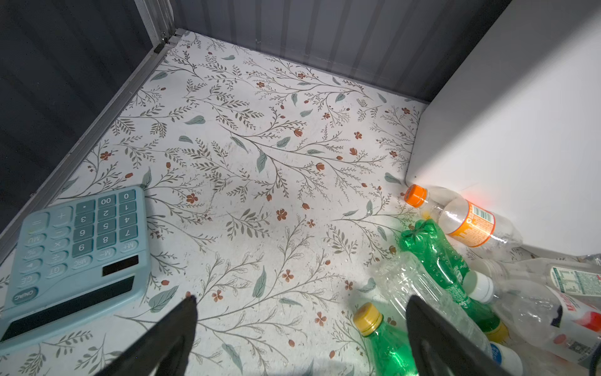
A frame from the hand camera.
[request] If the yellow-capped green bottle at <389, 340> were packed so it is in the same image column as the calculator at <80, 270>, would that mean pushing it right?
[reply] no
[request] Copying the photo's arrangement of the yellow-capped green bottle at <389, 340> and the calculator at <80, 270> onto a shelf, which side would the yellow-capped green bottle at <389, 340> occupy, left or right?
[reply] right
